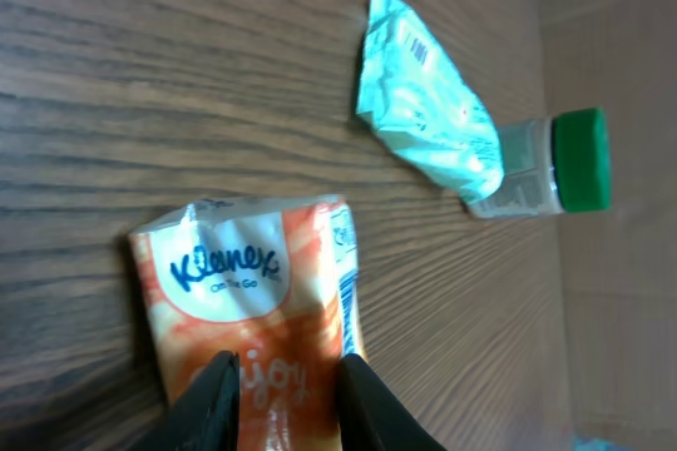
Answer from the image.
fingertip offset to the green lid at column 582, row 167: 0.17 m to the right; 0.00 m up; 0.16 m forward
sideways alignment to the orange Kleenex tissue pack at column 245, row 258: 0.01 m to the left
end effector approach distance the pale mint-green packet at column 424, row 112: 0.13 m
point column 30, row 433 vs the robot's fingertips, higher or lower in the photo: lower
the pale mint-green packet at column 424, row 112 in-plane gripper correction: 0.06 m to the right; 0.04 m up
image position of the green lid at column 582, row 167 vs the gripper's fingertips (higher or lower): higher
